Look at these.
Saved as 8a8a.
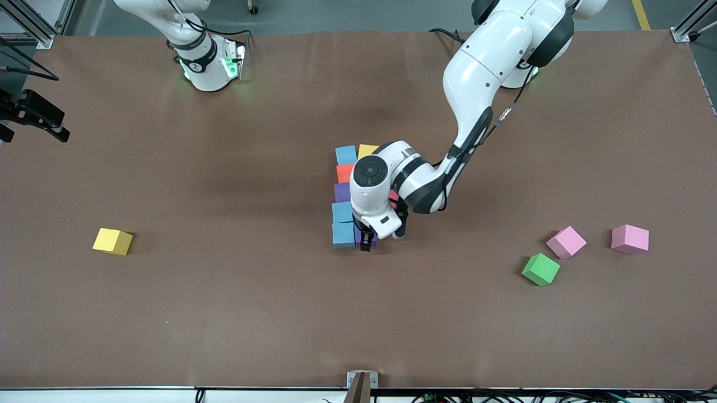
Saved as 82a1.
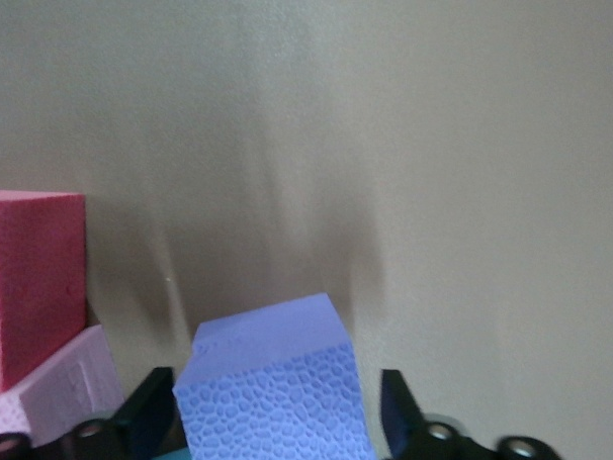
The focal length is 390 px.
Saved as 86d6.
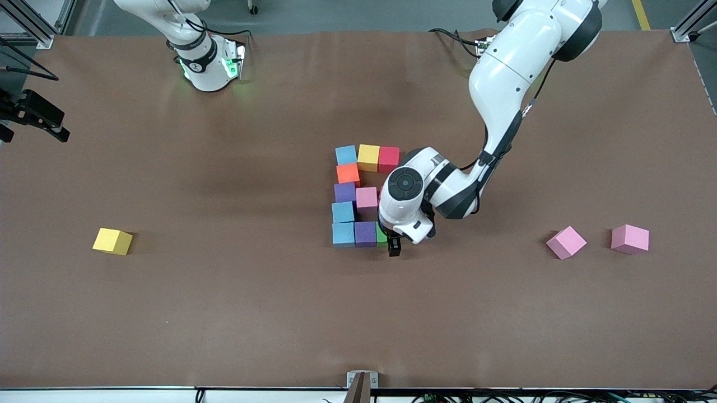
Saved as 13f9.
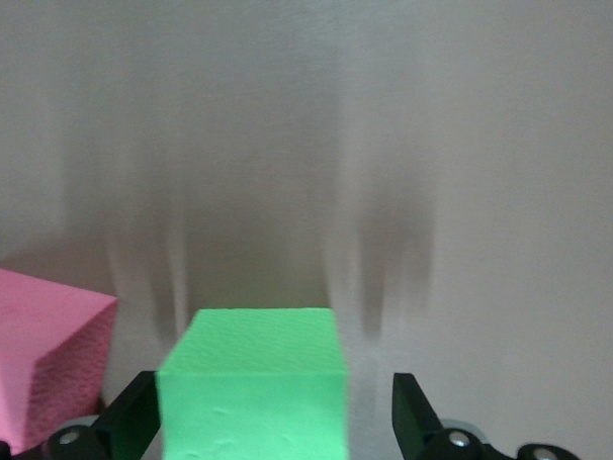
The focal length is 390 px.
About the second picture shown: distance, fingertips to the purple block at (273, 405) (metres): 0.044
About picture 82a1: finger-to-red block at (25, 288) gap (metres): 0.101
